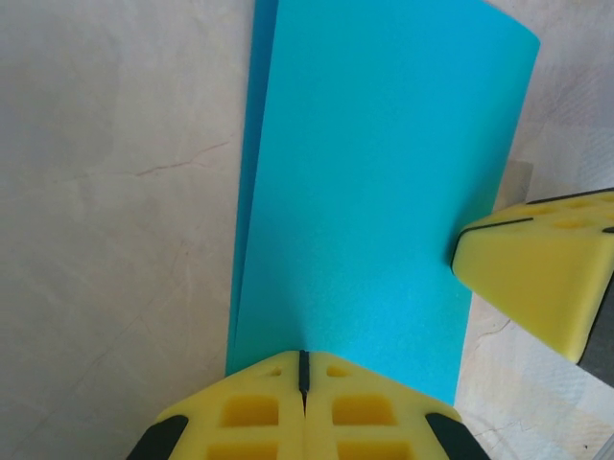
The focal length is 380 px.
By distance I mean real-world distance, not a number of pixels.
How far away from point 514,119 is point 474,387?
0.371 ft

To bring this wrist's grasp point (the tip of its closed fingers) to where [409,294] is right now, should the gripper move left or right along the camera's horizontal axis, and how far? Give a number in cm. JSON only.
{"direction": "right", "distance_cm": 3.1}

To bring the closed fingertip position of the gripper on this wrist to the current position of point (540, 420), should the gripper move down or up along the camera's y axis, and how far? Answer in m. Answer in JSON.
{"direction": "down", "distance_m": 0.086}

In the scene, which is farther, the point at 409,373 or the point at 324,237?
the point at 409,373

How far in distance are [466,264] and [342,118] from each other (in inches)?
2.52

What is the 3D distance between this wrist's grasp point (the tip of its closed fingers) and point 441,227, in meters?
0.06

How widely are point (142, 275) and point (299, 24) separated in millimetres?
54

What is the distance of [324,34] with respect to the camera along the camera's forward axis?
0.239 feet

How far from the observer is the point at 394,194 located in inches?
3.80

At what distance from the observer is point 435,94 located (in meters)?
0.10

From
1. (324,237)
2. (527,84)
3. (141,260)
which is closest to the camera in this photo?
(141,260)

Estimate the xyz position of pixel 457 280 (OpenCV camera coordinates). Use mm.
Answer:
(52, 17, 126)

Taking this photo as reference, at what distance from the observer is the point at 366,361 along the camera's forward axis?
0.360 ft

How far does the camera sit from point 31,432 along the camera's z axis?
0.203 feet

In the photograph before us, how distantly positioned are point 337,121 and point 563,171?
0.13 metres

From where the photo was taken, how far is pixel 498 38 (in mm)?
104

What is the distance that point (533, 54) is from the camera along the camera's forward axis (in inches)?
4.65

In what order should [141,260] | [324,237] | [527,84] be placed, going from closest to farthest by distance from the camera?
[141,260]
[324,237]
[527,84]

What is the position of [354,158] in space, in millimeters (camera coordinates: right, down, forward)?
(12, -17, 86)

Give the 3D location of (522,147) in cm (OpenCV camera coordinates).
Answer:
(7.7, -3.0, 13.1)

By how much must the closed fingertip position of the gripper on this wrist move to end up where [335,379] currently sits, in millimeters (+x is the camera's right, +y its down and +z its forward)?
(6, -6, -19)

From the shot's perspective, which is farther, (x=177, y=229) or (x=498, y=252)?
(x=498, y=252)

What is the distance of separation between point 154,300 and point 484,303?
126 millimetres

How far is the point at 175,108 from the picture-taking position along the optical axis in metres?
0.06

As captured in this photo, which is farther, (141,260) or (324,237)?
(324,237)

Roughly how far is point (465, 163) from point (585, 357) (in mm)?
60

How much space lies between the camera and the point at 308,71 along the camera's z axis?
0.240 feet
